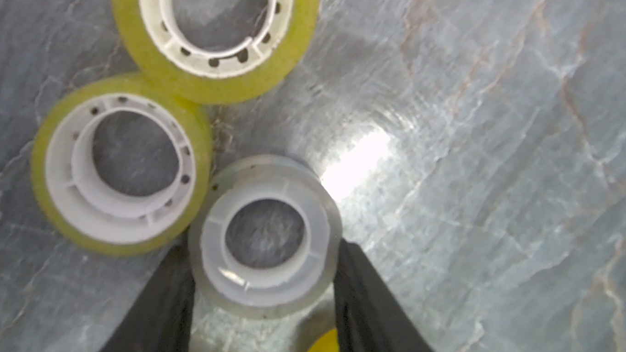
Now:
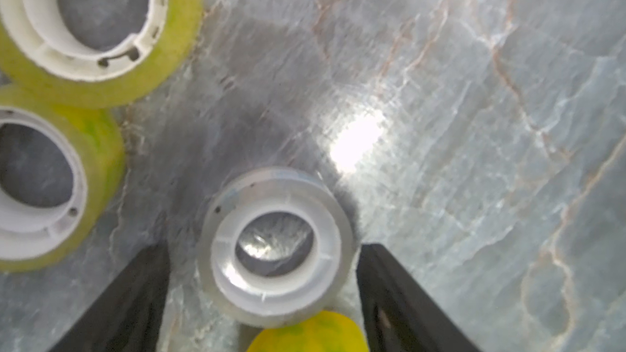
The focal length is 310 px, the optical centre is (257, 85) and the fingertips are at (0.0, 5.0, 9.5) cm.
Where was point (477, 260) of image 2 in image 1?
[533, 284]
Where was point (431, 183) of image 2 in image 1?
[495, 203]
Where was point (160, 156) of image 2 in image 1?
[245, 156]
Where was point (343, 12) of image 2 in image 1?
[428, 33]
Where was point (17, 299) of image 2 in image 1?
[91, 286]
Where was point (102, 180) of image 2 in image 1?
[206, 173]
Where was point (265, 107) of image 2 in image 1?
[347, 117]
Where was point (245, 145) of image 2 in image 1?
[325, 151]
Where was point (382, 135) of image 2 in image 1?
[453, 153]
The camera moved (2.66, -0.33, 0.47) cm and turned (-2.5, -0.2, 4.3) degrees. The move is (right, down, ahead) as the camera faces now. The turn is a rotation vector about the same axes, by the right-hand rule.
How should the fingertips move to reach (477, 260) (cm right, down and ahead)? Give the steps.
Match in image 1: (533, 284)
Lens distortion: small
With the camera's turn undone = (533, 284) rotated by (2.5, 0.2, -4.3) degrees = (541, 245)
Shift in x = 541 - 477 = 64 px
Pixels from centre = 541 - 257 = 284 px
Depth = (focal length * move right - pixels from centre * move ahead) / shift = (310 * 2.66 - 284 * 0.47) / 64 = (824.6 - 133.48) / 64 = 691.12 / 64 = 10.8 cm
Right of the camera ~ 7.7 cm
Down from the camera ~ 5.7 cm
From the fingertips = (right, down, depth) - fingertips = (7.7, 5.7, 10.8) - (0.0, 5.0, 9.5) = (7.7, 0.7, 1.3) cm
Between the fingers? no
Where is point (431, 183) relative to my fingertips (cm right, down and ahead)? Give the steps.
Match in image 1: (495, 203)
Lens distortion: small
With the camera's turn undone = (495, 203) rotated by (2.5, 0.2, -4.3) degrees = (501, 170)
Shift in x = 501 - 431 = 70 px
Pixels from centre = 501 - 257 = 244 px
Depth = (focal length * move right - pixels from centre * move ahead) / shift = (310 * 2.66 - 244 * 0.47) / 70 = (824.6 - 114.68) / 70 = 709.92 / 70 = 10.1 cm
Right of the camera ~ 5.7 cm
Down from the camera ~ 3.0 cm
From the fingertips = (right, down, depth) - fingertips = (5.7, 3.0, 10.1) - (0.0, 5.0, 9.5) = (5.7, -2.0, 0.6) cm
Between the fingers? no
